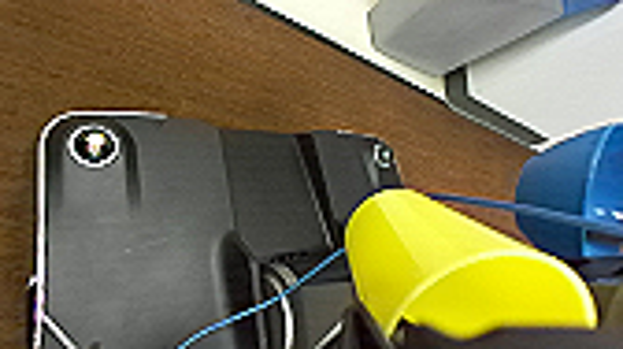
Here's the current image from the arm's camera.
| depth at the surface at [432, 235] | 15.4 cm |
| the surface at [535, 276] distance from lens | 14.6 cm |
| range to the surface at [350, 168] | 69.0 cm |
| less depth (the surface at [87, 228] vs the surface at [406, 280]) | The surface at [406, 280] |
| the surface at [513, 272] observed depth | 15.3 cm |
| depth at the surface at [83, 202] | 40.6 cm |
